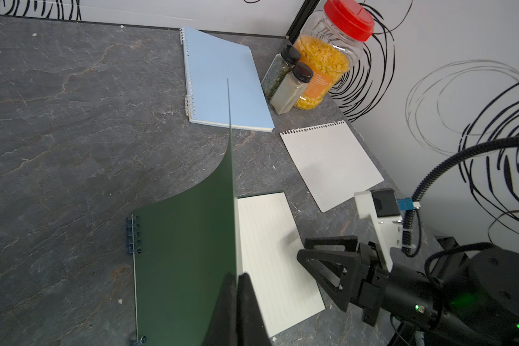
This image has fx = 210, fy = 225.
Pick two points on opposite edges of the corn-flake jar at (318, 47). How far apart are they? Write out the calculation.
Physical size ≈ 13.2 cm
Edges: (300, 31), (345, 72)
Size in pixels = √((345 - 300)² + (72 - 31)²) = 61 px
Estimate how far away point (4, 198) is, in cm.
23.6
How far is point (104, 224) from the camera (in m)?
0.261
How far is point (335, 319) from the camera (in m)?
0.317
